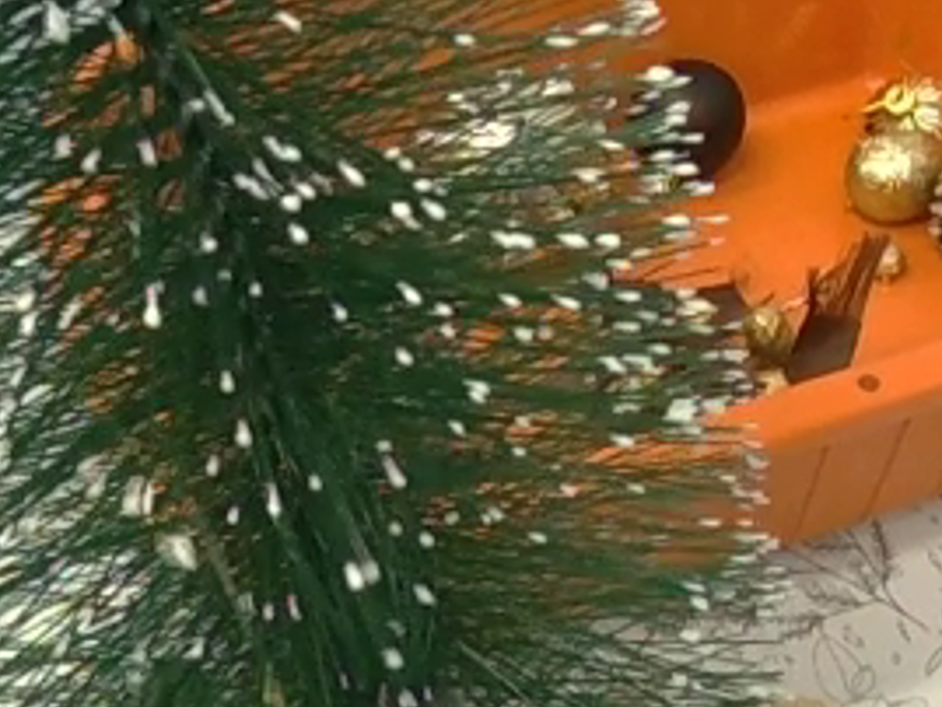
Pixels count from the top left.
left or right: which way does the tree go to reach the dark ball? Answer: right
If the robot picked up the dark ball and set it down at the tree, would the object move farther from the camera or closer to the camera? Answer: closer
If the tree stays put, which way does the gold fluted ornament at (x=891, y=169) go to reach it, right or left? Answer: left
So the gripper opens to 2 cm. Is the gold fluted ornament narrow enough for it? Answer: no
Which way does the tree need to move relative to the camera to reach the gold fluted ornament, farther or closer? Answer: farther
